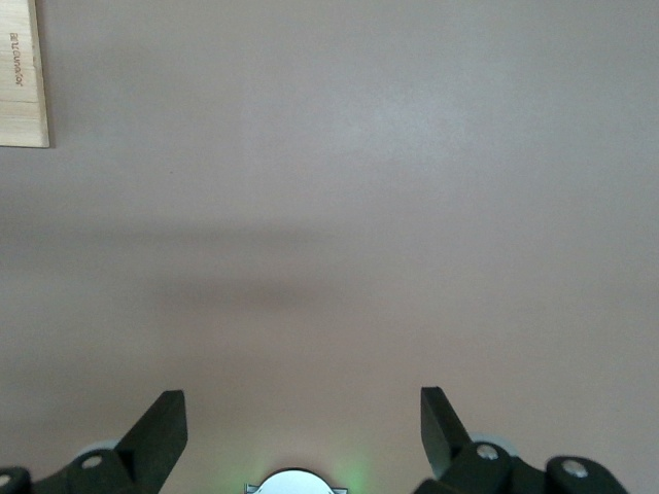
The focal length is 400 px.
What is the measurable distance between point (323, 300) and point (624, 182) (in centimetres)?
49.7

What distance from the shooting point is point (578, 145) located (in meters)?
0.593

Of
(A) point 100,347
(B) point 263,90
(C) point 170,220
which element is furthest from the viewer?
(A) point 100,347

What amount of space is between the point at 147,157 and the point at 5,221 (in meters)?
0.255

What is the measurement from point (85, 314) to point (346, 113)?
531mm

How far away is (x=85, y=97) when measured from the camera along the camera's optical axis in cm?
58.8

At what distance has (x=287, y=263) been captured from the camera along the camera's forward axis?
0.633m

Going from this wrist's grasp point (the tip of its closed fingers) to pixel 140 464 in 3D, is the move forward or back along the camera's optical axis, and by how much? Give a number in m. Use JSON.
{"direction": "back", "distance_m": 0.049}

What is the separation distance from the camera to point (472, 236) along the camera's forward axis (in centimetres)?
62.2

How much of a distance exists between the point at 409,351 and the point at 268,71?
19.26 inches

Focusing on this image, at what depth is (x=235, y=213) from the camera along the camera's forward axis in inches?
24.37

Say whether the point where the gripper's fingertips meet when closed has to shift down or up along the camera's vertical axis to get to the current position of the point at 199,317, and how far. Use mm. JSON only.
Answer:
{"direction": "down", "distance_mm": 53}

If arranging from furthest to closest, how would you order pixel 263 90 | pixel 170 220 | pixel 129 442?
pixel 170 220 > pixel 263 90 > pixel 129 442

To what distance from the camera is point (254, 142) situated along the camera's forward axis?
598 millimetres

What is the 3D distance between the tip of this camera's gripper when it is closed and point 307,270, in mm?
473

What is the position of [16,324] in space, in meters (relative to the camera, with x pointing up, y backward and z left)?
(-0.127, -0.657, 0.524)

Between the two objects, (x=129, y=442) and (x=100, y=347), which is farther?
(x=100, y=347)

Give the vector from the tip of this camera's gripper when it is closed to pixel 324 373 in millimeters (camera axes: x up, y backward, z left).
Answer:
(-149, -505, 1)

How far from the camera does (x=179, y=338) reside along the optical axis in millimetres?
659

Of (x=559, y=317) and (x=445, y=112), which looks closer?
(x=445, y=112)

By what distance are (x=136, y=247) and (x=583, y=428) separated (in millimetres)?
812

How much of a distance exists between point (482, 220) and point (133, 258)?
21.83 inches

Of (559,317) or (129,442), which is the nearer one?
(129,442)

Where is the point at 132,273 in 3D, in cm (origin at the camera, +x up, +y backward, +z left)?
(-4.0, -63.9, 32.2)

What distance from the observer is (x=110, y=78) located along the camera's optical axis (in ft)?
1.911

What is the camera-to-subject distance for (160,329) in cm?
65.7

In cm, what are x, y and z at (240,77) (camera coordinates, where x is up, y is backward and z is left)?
(25.0, -58.1, 13.4)
